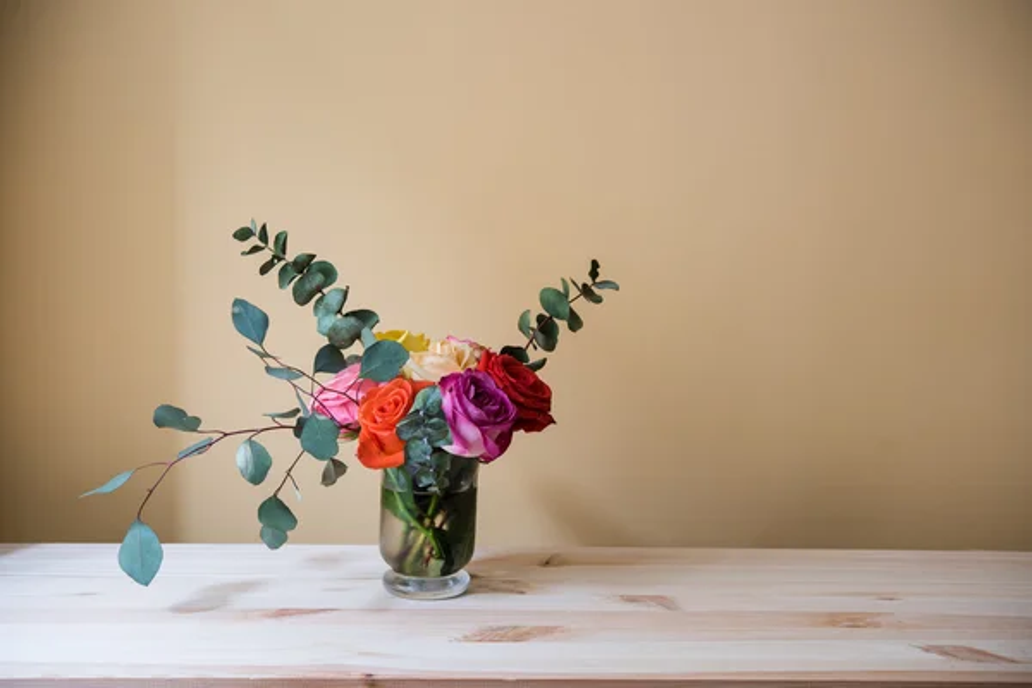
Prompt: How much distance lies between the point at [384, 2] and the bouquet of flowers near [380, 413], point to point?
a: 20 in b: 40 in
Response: a

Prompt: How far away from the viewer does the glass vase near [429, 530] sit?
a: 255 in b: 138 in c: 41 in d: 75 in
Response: c

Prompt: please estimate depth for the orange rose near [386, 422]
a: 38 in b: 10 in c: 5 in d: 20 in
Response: a

